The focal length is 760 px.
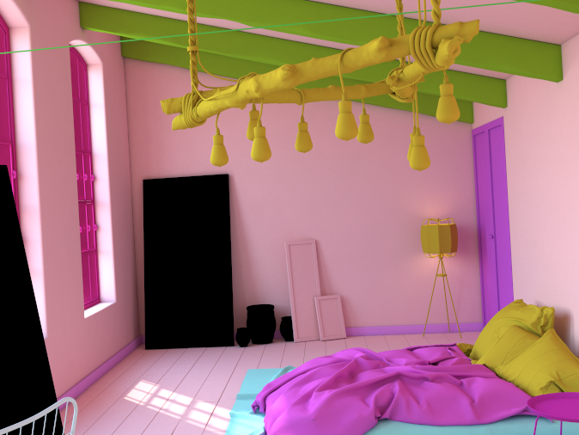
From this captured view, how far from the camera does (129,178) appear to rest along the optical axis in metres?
10.0

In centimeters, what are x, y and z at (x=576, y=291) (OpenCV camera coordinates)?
(226, 58, 620)

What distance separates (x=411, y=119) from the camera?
9.92m

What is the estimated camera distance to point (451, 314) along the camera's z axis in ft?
32.7

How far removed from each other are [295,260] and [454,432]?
4678mm

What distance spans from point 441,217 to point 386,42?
22.8 ft

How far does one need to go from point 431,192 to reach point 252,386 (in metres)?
3.80

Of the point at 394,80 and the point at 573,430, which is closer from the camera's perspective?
the point at 394,80

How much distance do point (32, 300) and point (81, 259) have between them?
7.78 feet

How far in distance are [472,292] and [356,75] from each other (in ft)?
11.5

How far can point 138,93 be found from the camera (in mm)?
10064

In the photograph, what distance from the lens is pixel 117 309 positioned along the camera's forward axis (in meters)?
9.11

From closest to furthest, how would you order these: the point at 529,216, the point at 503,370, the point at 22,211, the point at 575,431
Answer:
1. the point at 575,431
2. the point at 503,370
3. the point at 22,211
4. the point at 529,216

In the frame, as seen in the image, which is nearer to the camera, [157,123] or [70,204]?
[70,204]

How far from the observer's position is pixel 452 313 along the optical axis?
9978 millimetres

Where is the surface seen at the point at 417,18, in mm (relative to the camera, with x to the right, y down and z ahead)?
(1028, -1608, 6209)

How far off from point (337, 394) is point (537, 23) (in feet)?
10.1

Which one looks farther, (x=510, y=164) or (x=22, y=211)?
(x=510, y=164)

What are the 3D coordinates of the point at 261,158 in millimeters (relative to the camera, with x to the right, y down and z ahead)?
(-137, -287, 3707)

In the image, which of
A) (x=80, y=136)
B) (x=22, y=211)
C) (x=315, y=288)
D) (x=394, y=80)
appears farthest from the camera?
(x=315, y=288)

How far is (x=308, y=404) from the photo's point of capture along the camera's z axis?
18.9ft

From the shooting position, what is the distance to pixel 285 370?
8.13 meters

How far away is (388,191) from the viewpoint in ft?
32.7
